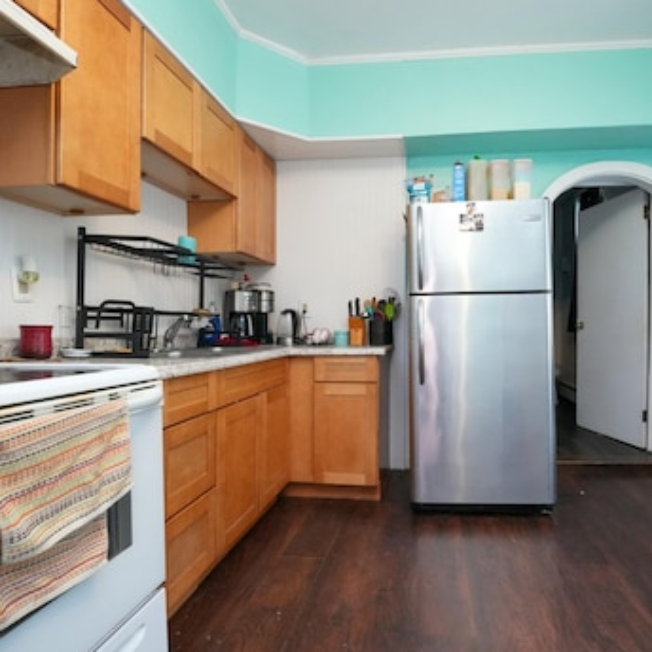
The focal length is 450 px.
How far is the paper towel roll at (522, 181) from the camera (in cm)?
245.1
